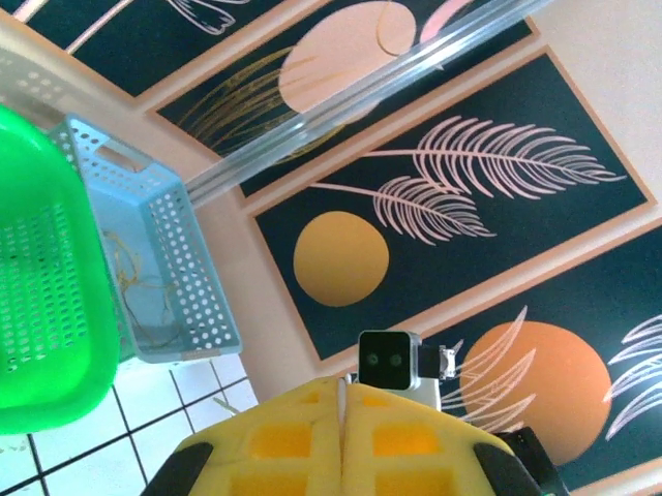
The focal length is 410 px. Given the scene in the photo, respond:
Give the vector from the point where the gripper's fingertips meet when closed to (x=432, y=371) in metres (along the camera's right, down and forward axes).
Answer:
(0.071, 0.050, 0.190)

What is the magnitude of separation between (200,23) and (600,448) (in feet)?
2.745

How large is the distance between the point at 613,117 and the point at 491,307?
14.80 inches

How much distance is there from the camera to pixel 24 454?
31.9 cm

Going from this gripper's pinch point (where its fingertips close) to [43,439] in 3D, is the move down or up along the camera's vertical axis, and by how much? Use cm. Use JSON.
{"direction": "down", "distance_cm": 12.4}

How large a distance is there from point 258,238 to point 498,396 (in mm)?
515

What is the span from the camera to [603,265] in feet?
2.153

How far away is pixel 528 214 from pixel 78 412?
26.80 inches

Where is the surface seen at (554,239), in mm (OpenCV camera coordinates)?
(377, -19, 678)

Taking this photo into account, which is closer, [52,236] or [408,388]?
[408,388]

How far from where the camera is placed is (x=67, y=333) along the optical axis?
0.323 metres

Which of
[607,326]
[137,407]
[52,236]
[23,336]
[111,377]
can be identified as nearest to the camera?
[111,377]

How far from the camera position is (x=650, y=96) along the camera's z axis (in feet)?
2.180

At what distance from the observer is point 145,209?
2.069 ft

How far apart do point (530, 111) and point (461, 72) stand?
0.139 meters

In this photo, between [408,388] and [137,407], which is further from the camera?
[137,407]

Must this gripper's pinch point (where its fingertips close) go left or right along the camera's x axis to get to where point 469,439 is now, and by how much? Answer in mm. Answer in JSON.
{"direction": "right", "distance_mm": 21}

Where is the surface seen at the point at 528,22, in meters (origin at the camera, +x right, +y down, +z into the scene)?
(0.355, -0.407, 0.722)

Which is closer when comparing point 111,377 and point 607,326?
point 111,377

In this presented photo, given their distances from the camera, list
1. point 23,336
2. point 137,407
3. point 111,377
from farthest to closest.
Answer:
point 137,407 > point 23,336 > point 111,377

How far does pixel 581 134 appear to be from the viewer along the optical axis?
68.4 centimetres

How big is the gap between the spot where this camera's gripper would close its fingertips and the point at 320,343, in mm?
675

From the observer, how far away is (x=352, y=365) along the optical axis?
2.417 ft

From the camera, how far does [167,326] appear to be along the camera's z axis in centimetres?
55.9

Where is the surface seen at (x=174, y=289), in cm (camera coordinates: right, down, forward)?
(-22.4, 5.7, 59.2)

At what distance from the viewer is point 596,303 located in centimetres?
65.4

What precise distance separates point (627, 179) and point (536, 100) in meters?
0.197
